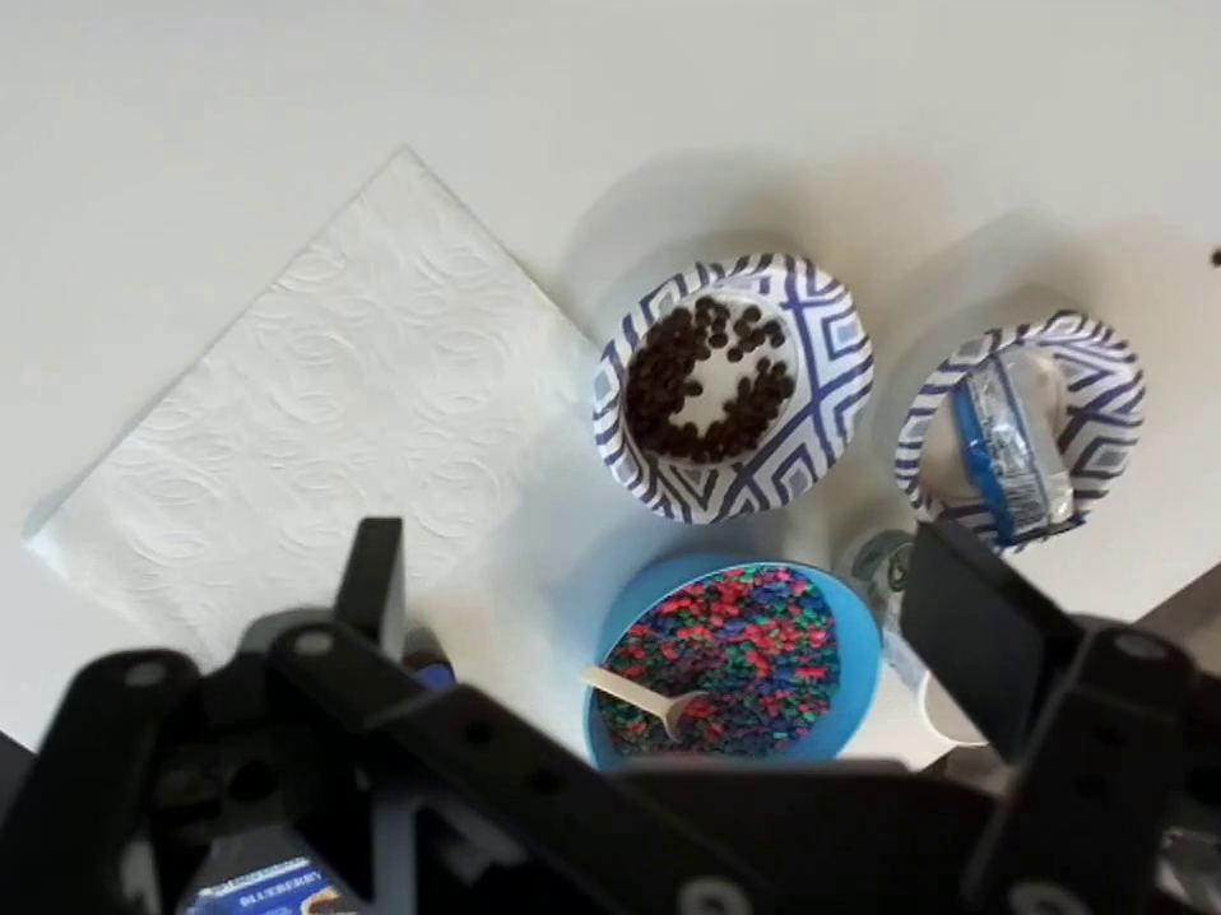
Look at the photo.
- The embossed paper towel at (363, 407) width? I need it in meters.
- Approx. 0.178 meters
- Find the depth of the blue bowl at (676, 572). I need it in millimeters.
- Approx. 514 millimeters
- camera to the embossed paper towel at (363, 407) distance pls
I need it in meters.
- Approx. 0.482 meters
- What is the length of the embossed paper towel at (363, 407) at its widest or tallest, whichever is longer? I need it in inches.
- Approx. 10.8 inches
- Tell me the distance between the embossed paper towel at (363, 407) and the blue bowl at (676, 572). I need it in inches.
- Approx. 7.6 inches
